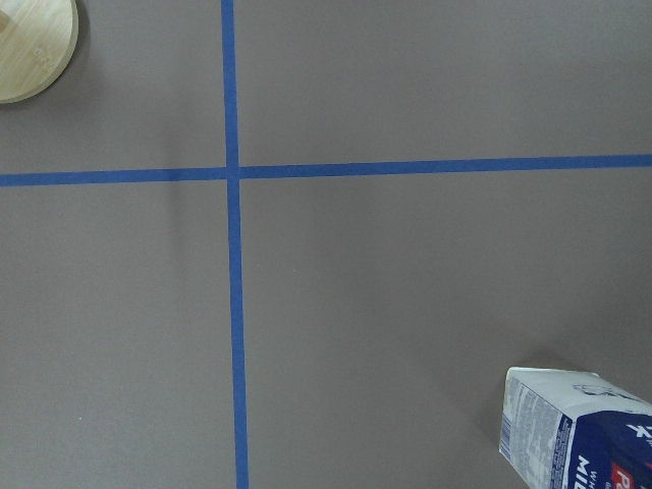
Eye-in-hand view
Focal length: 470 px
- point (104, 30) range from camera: 38.7 centimeters
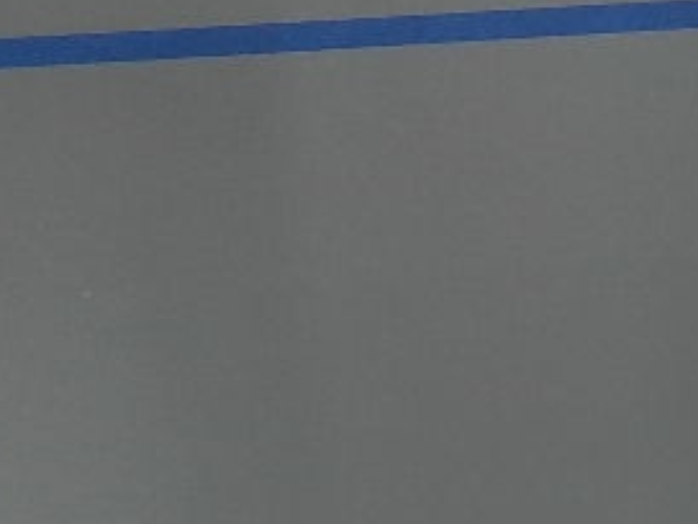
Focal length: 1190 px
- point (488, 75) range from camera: 39.8 centimeters
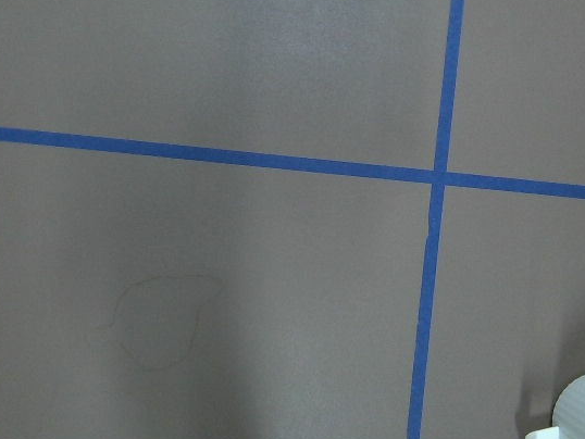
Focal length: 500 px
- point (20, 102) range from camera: 37.3 centimeters
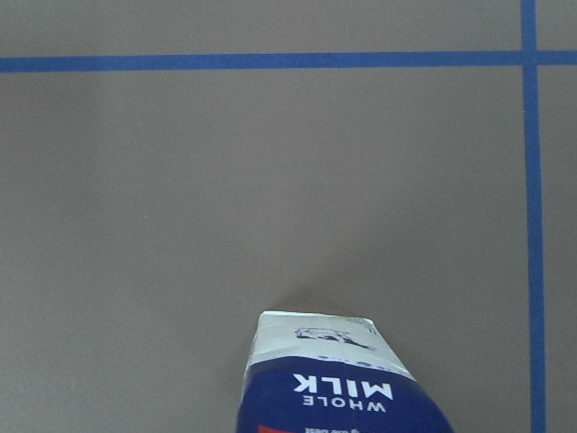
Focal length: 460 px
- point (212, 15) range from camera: 30.7 centimeters
